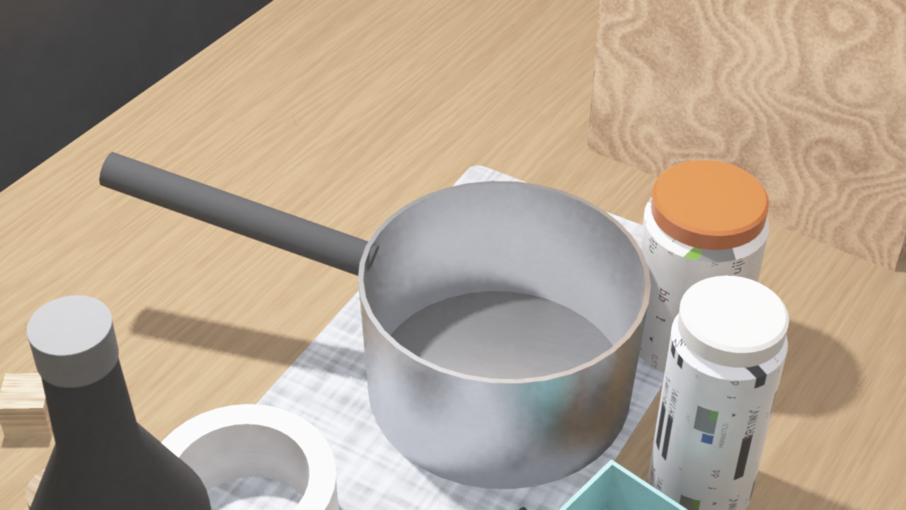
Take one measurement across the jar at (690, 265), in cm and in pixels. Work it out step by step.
Physical span: about 6.7 cm
Endpoints: (646, 260), (759, 275)
Span in pixels = sqrt((759 - 646)^2 + (275 - 260)^2) = 114 px
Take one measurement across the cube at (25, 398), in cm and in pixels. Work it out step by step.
Physical span: about 3.9 cm
Endpoints: (25, 373), (26, 437)
Span in pixels = sqrt((26 - 25)^2 + (437 - 373)^2) = 64 px
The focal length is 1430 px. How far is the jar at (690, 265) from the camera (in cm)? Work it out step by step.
Depth = focal length * physical span / span in pixels = 1430 * 6.7 / 114 = 84.0 cm
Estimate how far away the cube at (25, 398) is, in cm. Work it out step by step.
Depth = focal length * physical span / span in pixels = 1430 * 3.9 / 64 = 87.1 cm
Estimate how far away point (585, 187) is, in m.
1.038
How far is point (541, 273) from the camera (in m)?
0.934
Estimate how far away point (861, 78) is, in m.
0.901
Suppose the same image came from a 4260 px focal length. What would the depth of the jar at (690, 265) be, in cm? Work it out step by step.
Depth = focal length * physical span / span in pixels = 4260 * 6.7 / 114 = 250.4 cm
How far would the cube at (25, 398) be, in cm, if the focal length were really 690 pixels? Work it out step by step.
Depth = focal length * physical span / span in pixels = 690 * 3.9 / 64 = 42.0 cm
